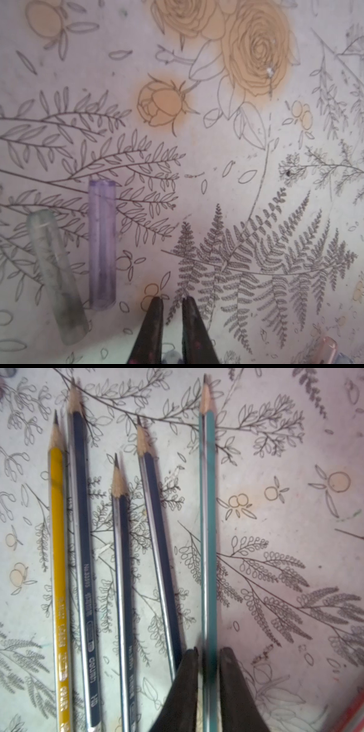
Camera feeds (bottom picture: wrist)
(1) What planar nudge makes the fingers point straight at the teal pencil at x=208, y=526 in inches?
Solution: 0.0 inches to the left; 2.1 inches up
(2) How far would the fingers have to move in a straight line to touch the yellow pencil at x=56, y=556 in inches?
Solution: 3.6 inches
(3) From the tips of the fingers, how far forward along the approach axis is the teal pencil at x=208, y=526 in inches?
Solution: 1.0 inches
